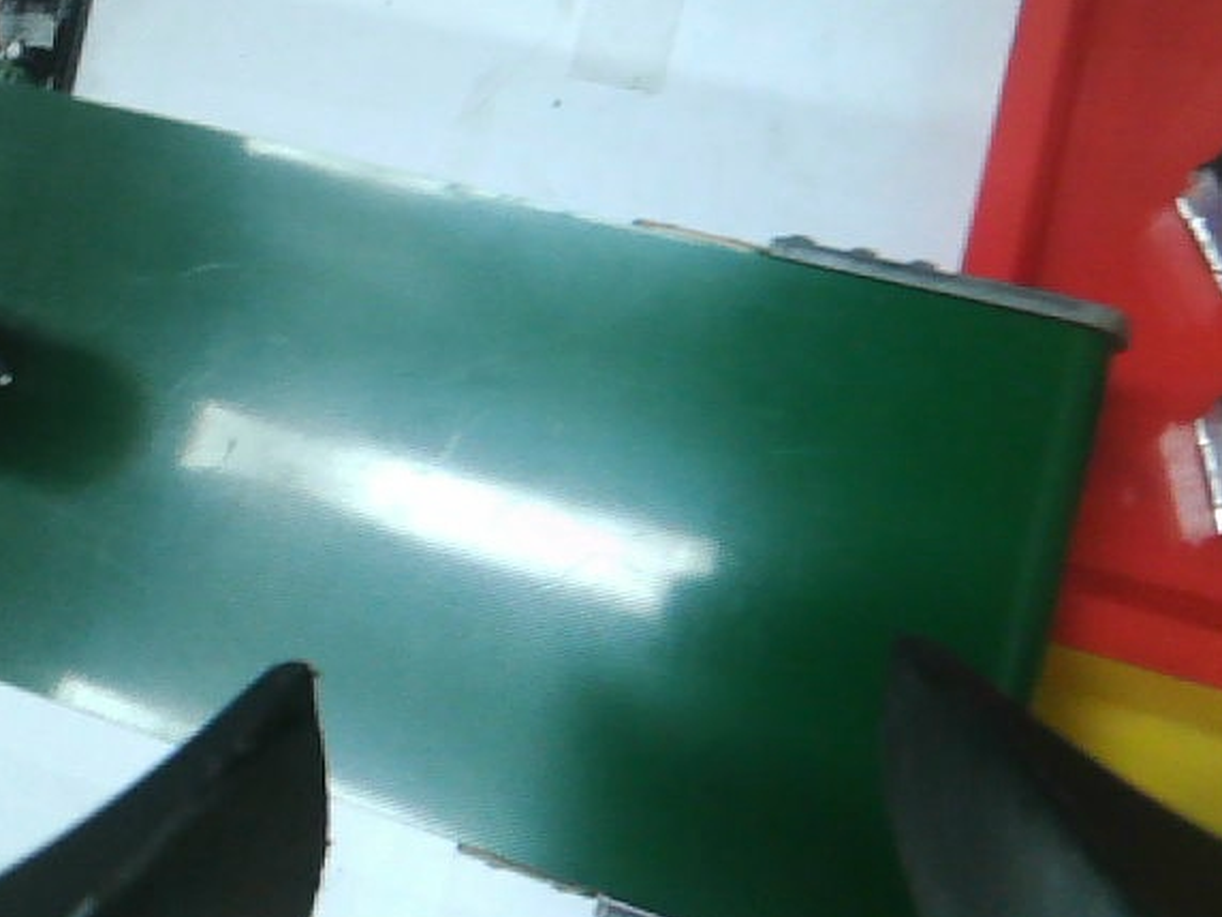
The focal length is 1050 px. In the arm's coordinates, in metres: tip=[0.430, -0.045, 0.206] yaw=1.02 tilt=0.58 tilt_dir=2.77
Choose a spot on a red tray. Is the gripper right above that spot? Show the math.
Red tray: at (1141, 54)
Going straight down, the gripper lands at: (677, 701)
Error right in the picture ≈ 0.137 m
Error up in the picture ≈ 0.179 m
Picture right, in the arm's axes = (cos(yaw), sin(yaw)) = (cos(1.02), sin(1.02)) = (0.523, 0.852)
Picture up, in the arm's axes = (-sin(yaw), cos(yaw)) = (-0.852, 0.523)
Move = error right · picture right + error up · picture up = 0.137 · (0.523, 0.852) + 0.179 · (-0.852, 0.523) = (-0.081, 0.210) m
Goal = tip + move = (0.430, -0.045) + (-0.081, 0.210) = (0.349, 0.165) m
Length of the move = √((-0.081)² + 0.210²) = 0.225 m
Lined up (within 0.02 m)? 0.225 ≥ 0.02, so no
